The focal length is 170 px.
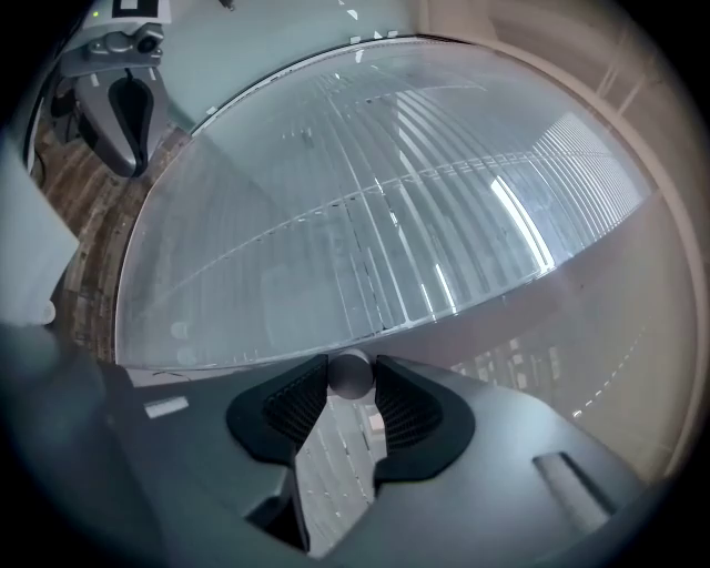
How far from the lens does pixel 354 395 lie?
0.314 ft

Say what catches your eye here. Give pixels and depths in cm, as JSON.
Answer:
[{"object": "small round grey knob", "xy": [352, 373], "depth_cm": 9.6}]

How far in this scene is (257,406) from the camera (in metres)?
0.049

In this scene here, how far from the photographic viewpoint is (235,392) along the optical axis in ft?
0.169

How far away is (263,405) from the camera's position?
50 millimetres
